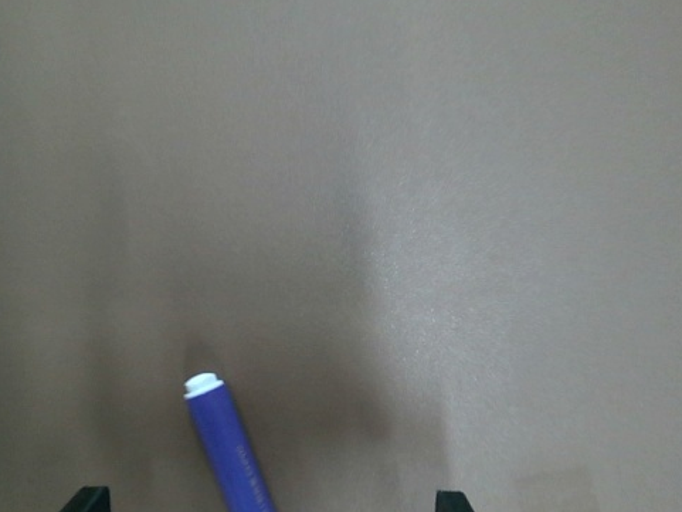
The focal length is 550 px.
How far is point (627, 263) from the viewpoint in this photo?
0.21 metres

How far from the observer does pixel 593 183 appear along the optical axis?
8.42 inches

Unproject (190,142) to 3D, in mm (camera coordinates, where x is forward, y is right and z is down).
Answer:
(214, -59, -44)

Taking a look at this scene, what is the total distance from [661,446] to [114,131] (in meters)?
0.24

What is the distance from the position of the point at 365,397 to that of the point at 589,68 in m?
0.15

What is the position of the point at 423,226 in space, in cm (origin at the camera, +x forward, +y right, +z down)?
(21.2, 3.1, -1.1)

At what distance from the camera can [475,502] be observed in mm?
205

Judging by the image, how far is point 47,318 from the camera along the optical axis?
209mm

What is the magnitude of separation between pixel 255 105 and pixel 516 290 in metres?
0.12

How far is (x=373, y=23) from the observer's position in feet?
0.72

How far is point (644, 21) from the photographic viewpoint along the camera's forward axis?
21.8 cm

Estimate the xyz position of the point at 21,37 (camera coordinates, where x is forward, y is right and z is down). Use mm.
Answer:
(217, -128, -87)

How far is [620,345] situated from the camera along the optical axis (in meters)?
0.21

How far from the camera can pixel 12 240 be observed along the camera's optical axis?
211mm

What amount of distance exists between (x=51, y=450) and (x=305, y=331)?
0.11 m

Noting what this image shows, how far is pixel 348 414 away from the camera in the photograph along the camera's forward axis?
0.21 metres

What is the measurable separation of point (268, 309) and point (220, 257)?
2.8cm

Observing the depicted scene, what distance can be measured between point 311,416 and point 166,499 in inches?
2.58
